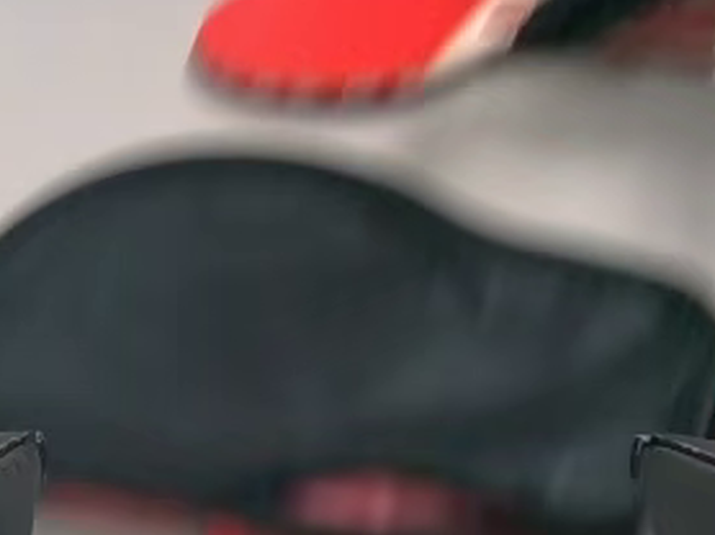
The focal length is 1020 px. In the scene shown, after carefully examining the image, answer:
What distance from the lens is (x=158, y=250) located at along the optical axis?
0.380 m

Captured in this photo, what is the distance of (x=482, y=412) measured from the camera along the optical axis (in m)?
0.288

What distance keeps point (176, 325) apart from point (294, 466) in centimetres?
8.5

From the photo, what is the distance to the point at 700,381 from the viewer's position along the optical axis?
11.46 inches

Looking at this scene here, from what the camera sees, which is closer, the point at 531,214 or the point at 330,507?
the point at 330,507

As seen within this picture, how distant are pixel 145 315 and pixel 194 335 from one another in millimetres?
24

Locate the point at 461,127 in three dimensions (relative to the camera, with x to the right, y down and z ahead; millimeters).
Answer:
(42, -56, 432)

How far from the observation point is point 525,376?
29.9 cm

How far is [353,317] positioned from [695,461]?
237mm

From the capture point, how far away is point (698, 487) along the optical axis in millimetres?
96

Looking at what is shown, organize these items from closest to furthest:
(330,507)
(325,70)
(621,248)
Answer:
(330,507) < (621,248) < (325,70)

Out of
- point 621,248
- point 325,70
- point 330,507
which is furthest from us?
point 325,70

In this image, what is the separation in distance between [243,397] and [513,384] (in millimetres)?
81

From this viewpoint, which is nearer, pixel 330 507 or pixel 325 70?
pixel 330 507

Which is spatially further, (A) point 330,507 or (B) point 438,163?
(B) point 438,163

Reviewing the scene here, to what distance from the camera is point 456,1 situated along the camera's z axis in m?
0.518

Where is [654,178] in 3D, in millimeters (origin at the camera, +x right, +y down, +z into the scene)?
(106, -31, 383)

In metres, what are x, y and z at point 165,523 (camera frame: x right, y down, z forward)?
(-0.055, 0.073, 0.281)

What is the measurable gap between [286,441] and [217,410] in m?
0.028

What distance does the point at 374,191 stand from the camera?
1.295ft

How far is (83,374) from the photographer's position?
326mm

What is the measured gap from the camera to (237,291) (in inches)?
13.88

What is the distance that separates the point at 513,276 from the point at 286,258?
0.080 meters
